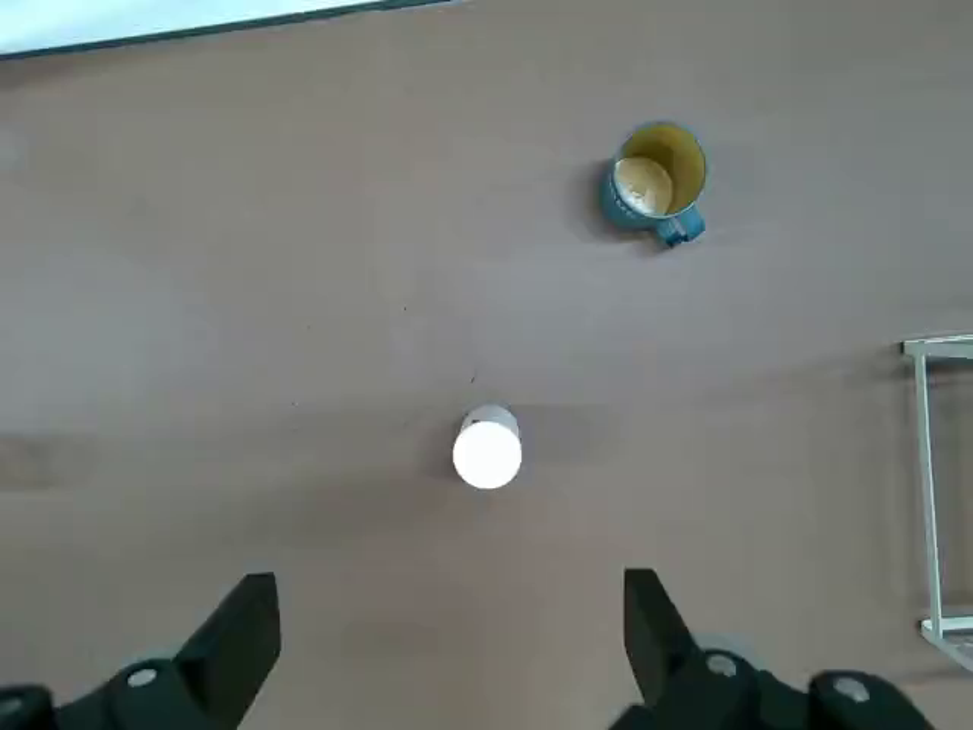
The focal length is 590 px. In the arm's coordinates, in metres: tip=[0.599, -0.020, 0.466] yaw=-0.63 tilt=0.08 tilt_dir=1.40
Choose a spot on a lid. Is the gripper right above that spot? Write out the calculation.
Lid: pixel (487, 450)
Where the gripper would land: (497, 400)
Gap right in the picture ≈ -0.006 m
Gap up in the picture ≈ -0.031 m
Picture right, in the arm's axes = (cos(yaw), sin(yaw)) = (cos(-0.63), sin(-0.63)) = (0.808, -0.589)
Picture up, in the arm's axes = (-sin(yaw), cos(yaw)) = (0.589, 0.808)
Move = gap right × picture right + gap up × picture up = -0.006 × (0.808, -0.589) + (-0.031) × (0.589, 0.808) = (-0.023, -0.022) m
Target = tip + move = (0.599, -0.020) + (-0.023, -0.022) = (0.576, -0.042) m
Length of the move = √((-0.023)² + (-0.022)²) = 0.032 m
Lined up (within 0.02 m)? 0.032 ≥ 0.02, so no
